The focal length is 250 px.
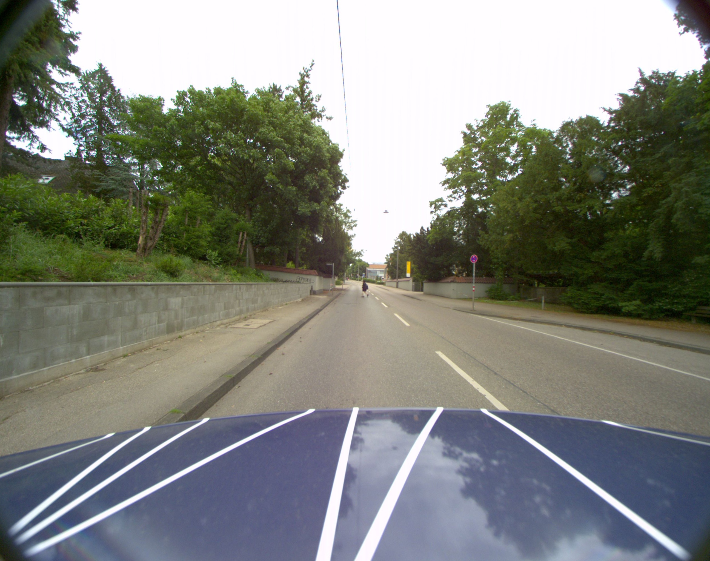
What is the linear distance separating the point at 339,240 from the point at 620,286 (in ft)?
64.4

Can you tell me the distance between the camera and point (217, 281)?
9.68m

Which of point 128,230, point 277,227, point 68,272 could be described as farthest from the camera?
point 277,227

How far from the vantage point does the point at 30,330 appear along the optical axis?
2.98m

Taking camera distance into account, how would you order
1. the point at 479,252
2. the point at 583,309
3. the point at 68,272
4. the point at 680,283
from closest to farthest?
the point at 68,272 < the point at 680,283 < the point at 583,309 < the point at 479,252

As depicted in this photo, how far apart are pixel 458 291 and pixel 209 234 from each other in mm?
19365

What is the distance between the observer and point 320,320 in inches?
412

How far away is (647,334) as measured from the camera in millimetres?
8115

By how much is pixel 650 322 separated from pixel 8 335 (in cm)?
1775

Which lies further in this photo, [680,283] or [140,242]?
[680,283]

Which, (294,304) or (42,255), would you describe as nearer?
(42,255)

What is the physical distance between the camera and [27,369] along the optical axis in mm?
2962

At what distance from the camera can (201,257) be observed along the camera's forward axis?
37.6ft

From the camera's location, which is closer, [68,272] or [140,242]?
[68,272]

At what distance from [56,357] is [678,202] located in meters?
15.4

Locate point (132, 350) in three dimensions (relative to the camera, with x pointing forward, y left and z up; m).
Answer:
(4.36, 3.92, -1.18)

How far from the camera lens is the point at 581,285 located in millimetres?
13020

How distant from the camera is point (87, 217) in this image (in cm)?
717

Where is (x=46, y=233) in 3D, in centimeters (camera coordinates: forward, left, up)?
(612, 759, 122)

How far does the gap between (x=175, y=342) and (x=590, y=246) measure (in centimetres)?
1785

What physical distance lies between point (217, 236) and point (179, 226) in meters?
2.13

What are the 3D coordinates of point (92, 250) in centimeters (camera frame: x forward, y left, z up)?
(676, 717, 89)

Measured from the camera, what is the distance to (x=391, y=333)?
767 cm
